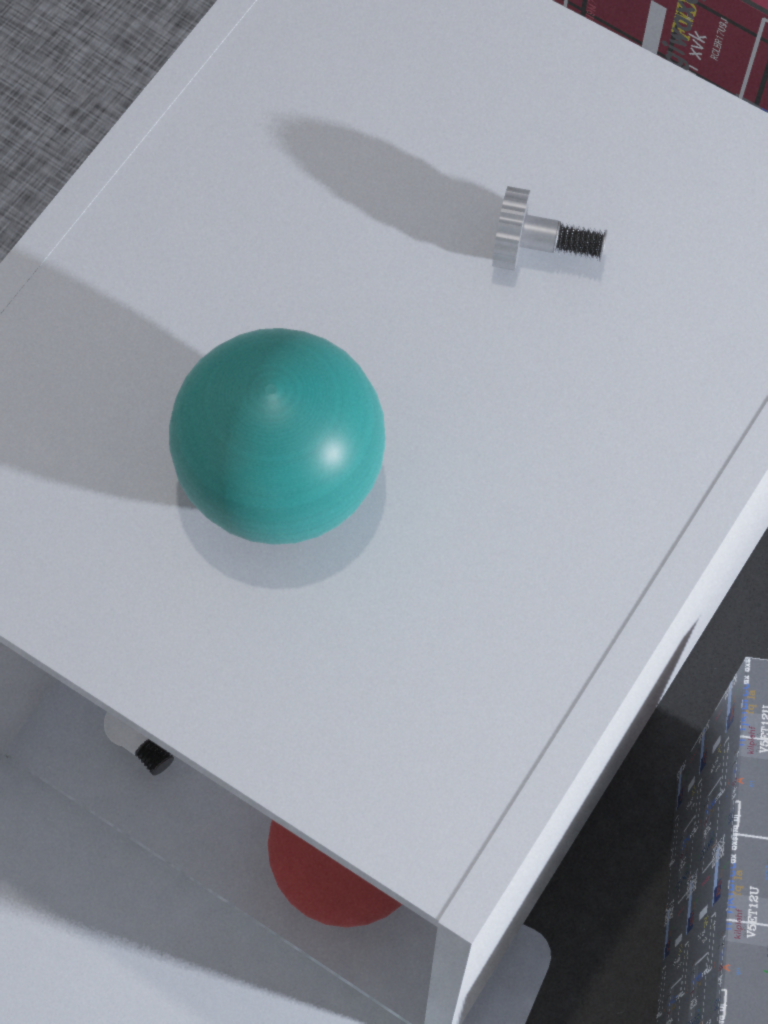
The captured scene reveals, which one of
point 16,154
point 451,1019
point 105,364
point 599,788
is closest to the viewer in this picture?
point 105,364

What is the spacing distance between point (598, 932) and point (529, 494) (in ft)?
1.110

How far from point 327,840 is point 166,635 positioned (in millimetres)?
87

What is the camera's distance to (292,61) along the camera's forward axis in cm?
70.4

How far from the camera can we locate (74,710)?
928 millimetres

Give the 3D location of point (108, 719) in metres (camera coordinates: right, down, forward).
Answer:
(-0.134, 0.101, 0.906)

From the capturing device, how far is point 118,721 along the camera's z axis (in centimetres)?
90.3

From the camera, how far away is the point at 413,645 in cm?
61.8

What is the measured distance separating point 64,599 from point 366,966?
331 mm

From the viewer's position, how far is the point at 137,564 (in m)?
0.629

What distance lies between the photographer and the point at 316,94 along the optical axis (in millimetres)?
699

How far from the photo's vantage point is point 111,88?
6.407 feet

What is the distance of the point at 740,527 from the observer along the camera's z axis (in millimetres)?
694

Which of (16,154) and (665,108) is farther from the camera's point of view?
(16,154)

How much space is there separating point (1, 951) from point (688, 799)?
33.6cm

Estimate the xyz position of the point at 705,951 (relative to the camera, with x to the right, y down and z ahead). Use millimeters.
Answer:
(130, 177, 753)

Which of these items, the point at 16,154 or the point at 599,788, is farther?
the point at 16,154

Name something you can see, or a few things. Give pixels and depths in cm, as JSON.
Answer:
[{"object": "bolt", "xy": [538, 233], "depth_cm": 65.4}]
